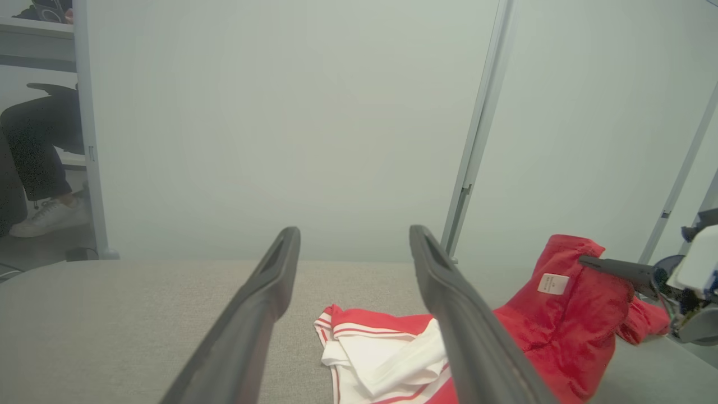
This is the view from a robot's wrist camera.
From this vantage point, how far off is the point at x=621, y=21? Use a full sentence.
Along the camera's viewing axis, the point at x=621, y=21 is 79.9 centimeters out.
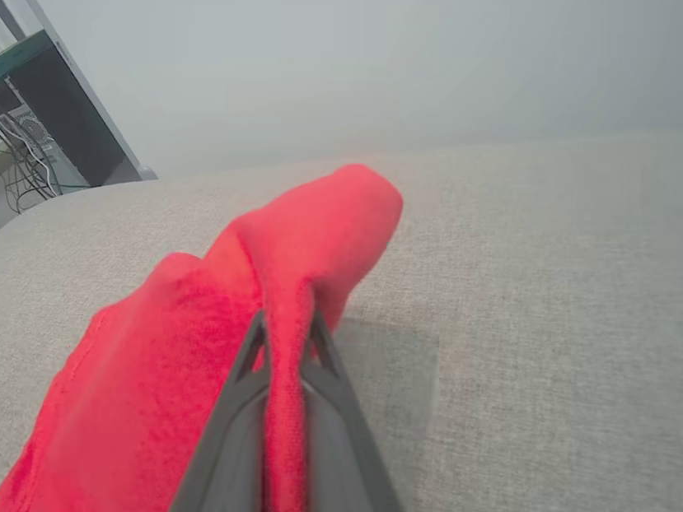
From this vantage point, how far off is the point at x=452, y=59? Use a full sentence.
Along the camera's viewing axis, the point at x=452, y=59 is 53.7 centimeters out.
